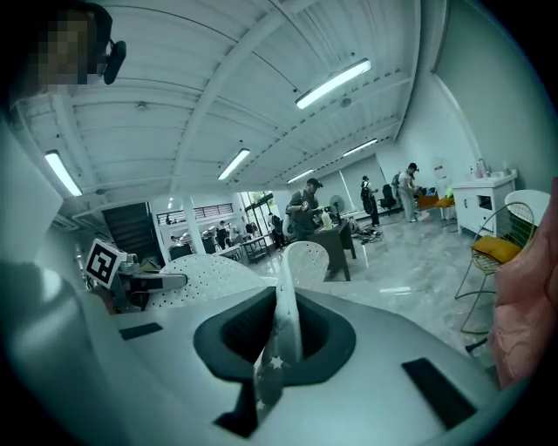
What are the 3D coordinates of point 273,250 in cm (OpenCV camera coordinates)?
(-6.4, 119.4, 525.0)

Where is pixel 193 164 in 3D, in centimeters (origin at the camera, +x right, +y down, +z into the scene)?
(-188.1, -132.6, 264.9)

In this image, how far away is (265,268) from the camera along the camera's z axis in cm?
352.8

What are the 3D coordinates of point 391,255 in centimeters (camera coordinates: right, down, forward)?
(193.9, 58.0, 174.1)

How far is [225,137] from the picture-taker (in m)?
2.215

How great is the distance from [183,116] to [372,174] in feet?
18.818

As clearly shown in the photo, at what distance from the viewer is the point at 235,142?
97.97 inches

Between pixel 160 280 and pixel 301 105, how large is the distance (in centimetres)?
230.5

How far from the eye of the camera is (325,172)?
4.974m

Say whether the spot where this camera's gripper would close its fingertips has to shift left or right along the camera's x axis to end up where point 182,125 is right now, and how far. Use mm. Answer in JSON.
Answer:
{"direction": "left", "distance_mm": 1423}

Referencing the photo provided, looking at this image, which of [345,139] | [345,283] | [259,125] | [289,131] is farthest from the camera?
[345,139]

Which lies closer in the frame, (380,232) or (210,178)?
(380,232)

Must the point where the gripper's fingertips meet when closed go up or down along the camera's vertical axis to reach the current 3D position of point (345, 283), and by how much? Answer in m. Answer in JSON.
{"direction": "down", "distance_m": 0.822}

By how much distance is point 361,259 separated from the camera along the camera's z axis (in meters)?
2.111

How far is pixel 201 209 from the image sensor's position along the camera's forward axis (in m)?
4.889

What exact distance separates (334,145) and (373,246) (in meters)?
3.429

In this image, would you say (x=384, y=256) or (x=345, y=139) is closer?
(x=384, y=256)

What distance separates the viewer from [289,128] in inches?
99.95

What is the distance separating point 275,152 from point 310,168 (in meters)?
2.104

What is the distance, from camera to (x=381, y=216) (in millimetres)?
4417

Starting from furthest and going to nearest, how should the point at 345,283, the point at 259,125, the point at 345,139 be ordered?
the point at 345,139 > the point at 259,125 > the point at 345,283

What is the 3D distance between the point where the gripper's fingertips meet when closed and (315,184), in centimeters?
218.9

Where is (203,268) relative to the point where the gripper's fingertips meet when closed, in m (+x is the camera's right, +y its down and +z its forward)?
(-0.147, 0.050, 0.149)

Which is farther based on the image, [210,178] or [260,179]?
[260,179]

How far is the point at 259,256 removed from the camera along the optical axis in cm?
470.1

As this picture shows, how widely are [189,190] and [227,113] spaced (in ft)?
9.013

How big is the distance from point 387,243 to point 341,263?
1484 mm
